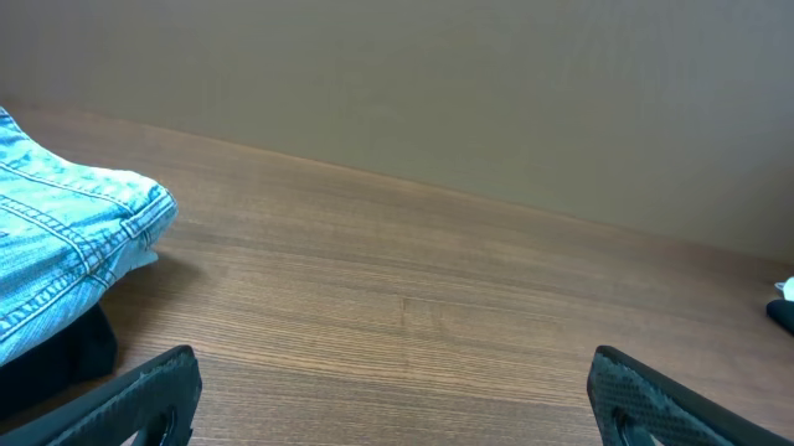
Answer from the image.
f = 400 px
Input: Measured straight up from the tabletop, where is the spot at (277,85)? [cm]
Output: 9.6 centimeters.
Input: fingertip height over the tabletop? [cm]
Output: 17.3 centimeters.
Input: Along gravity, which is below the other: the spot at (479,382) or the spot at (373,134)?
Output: The spot at (479,382).
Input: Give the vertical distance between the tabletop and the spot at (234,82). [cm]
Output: 8.6 centimeters.
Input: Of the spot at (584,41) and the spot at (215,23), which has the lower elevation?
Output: The spot at (215,23).
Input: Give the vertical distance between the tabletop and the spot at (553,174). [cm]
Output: 6.3 centimeters.
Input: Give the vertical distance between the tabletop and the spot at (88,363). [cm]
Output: 1.5 centimeters.
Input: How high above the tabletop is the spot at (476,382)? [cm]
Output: 0.0 centimeters.
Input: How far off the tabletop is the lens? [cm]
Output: 24.8 centimeters.
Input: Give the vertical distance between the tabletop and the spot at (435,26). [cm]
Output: 21.9 centimeters.
